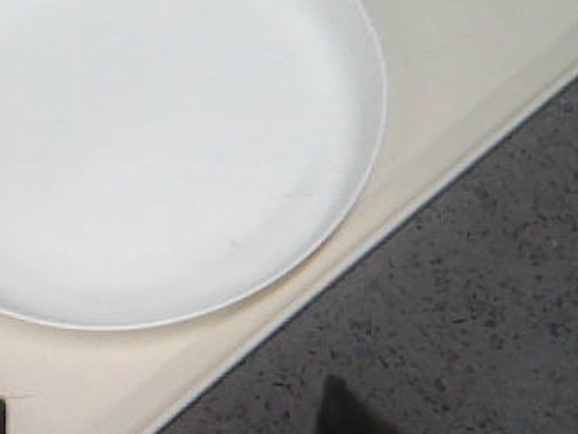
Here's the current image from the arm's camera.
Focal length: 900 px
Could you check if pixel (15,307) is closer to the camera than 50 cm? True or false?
true

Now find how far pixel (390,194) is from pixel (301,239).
I'd say 3.7 cm.

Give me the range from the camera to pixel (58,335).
29.4 cm.

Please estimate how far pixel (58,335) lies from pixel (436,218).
Around 13.5 cm.

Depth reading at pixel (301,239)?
It's roughly 30.7 cm from the lens.

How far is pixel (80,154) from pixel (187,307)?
Looks like 7.6 cm.

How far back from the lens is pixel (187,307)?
That's 29.5 cm.

